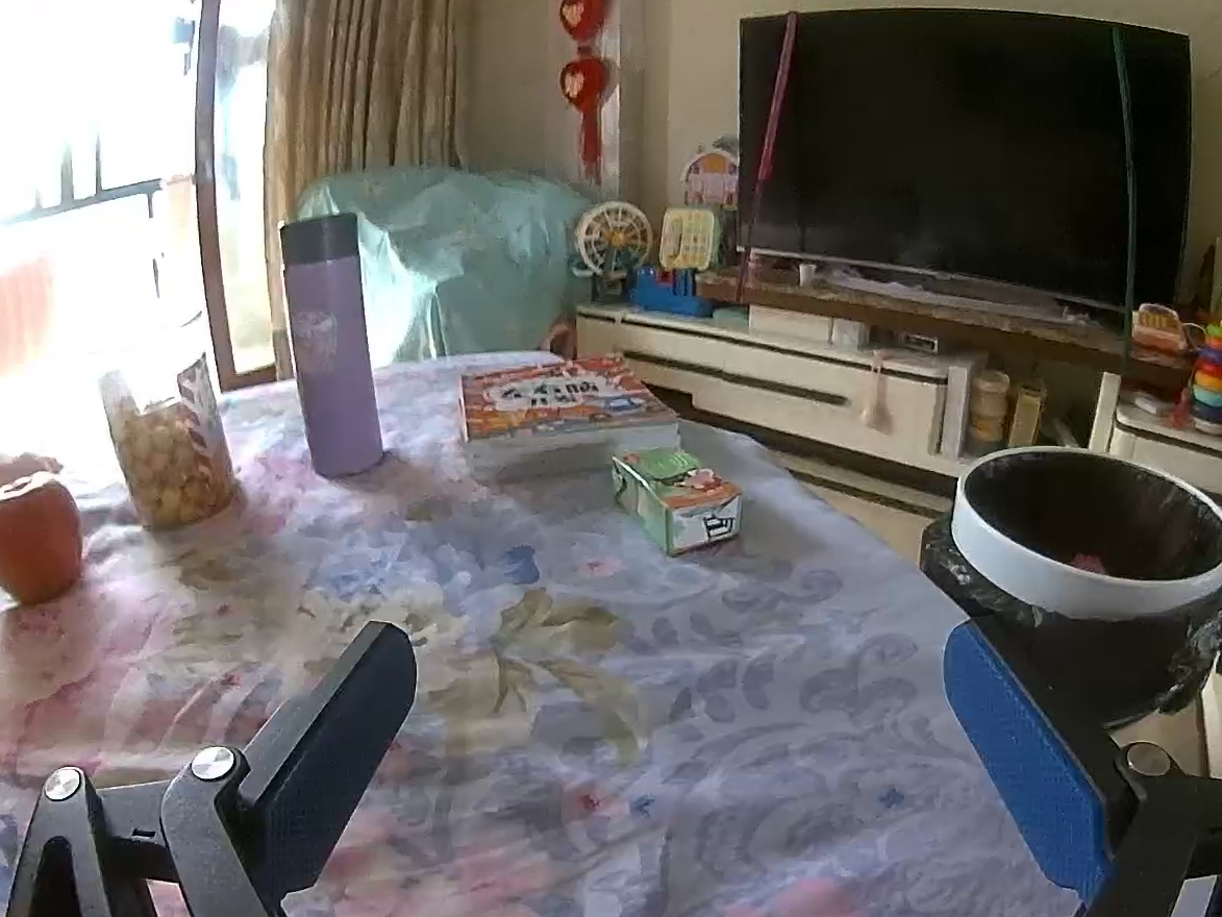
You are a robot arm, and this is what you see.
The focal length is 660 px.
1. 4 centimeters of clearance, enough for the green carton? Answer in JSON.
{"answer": false}
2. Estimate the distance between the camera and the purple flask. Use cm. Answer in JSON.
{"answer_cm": 42.4}
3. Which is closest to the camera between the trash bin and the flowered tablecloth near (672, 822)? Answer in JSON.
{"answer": "flowered tablecloth"}
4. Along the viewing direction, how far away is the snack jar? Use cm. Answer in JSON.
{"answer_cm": 35.4}
